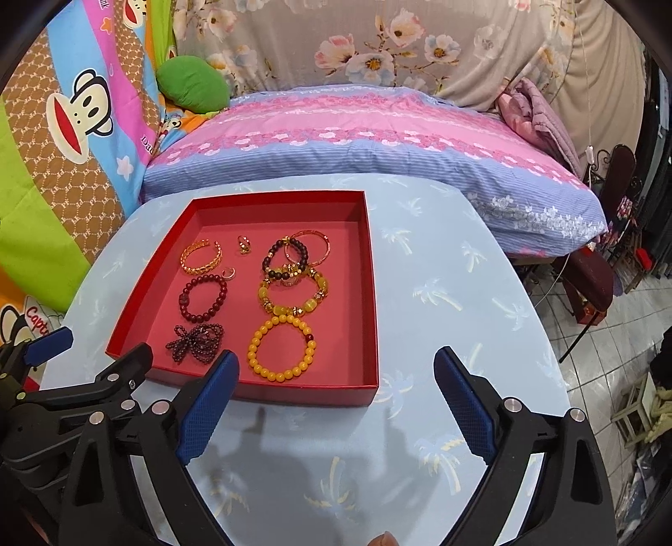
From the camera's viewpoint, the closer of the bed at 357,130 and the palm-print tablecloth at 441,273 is the palm-print tablecloth.
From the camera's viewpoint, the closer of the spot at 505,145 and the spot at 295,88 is the spot at 505,145.
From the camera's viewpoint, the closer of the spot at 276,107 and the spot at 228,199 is the spot at 228,199.
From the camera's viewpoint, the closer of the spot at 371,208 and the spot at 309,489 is the spot at 309,489.
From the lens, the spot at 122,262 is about 31.2 cm away.
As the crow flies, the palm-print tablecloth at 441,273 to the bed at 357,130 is 43.0 cm.
